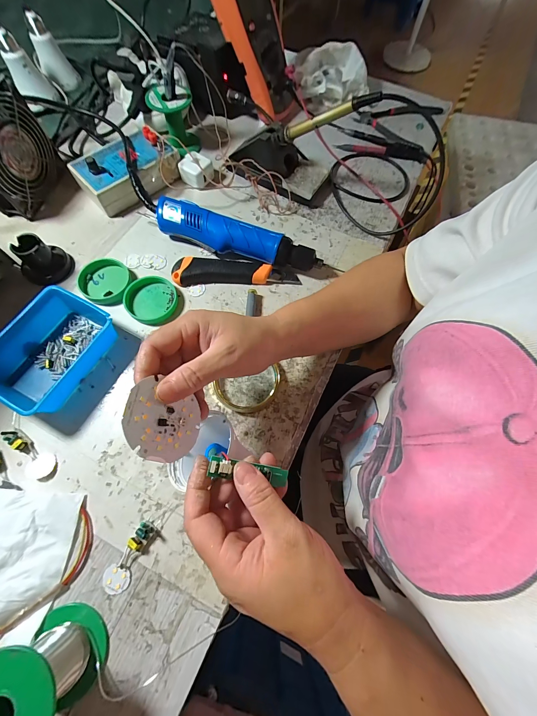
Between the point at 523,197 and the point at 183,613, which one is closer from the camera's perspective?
the point at 523,197

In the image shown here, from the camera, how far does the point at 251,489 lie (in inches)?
7.32

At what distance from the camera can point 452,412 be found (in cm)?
18.6

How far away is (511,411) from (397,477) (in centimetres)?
9.6

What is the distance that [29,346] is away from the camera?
13.04 inches

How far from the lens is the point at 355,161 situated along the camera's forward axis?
478 millimetres

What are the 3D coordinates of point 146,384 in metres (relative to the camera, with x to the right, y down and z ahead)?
(-0.086, 0.019, 0.197)

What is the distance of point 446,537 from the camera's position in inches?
6.30

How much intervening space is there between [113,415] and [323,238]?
0.37 metres

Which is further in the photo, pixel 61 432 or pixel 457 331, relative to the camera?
pixel 61 432

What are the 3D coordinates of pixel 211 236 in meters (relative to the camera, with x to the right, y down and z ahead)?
(-0.077, -0.165, 0.380)

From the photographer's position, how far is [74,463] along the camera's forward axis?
0.29 metres

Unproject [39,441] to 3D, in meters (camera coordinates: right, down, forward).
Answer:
(-0.243, 0.089, 0.298)

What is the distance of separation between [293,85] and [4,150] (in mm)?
438

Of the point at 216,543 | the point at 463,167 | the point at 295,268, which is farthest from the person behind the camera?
the point at 463,167

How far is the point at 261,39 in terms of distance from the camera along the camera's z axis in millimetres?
417

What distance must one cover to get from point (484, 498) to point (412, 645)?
0.12 metres

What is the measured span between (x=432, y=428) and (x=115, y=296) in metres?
0.38

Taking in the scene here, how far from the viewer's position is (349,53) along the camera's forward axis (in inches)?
19.20

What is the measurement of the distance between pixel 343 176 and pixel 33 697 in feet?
2.15

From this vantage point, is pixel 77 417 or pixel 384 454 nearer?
pixel 384 454

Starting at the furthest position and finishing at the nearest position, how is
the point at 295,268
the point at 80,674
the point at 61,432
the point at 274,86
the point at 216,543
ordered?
the point at 274,86 → the point at 295,268 → the point at 61,432 → the point at 80,674 → the point at 216,543

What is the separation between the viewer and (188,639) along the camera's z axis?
24.5cm
